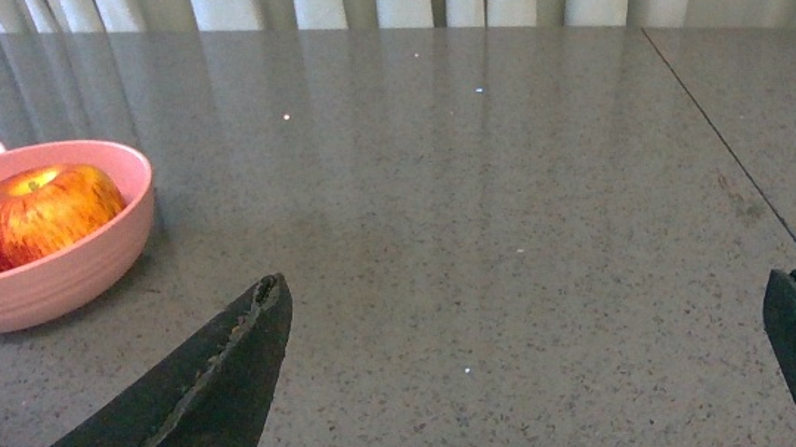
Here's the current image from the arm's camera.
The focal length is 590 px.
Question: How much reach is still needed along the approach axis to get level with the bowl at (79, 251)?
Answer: 143 mm

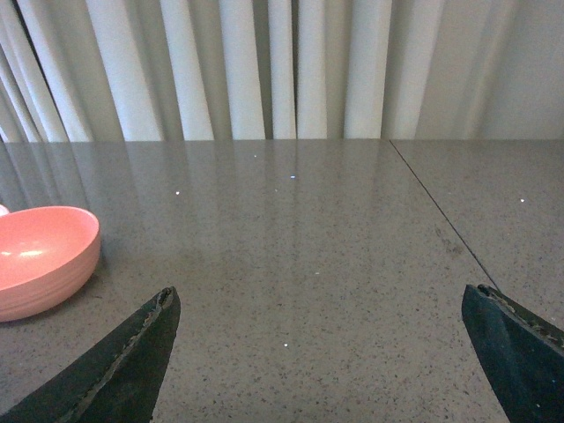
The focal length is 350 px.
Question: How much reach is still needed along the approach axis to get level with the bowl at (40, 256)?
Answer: 221 mm

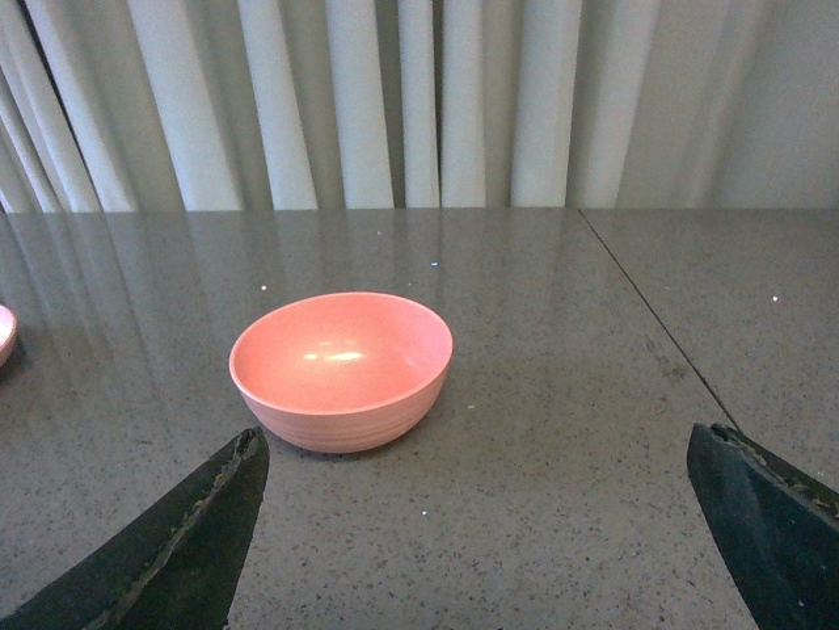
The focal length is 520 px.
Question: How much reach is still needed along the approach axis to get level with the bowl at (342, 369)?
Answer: 244 mm

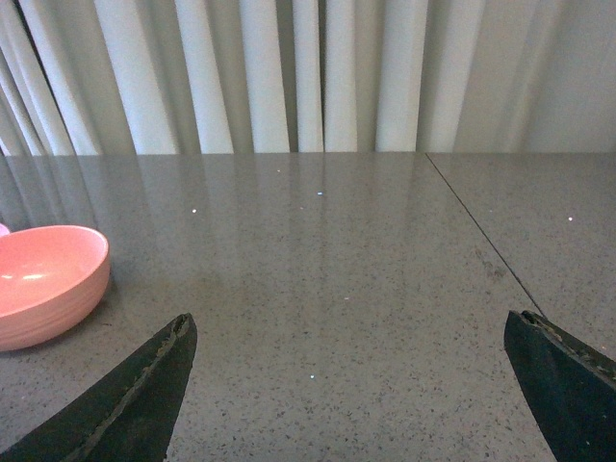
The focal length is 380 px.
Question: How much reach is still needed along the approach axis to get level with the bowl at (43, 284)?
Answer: 216 mm

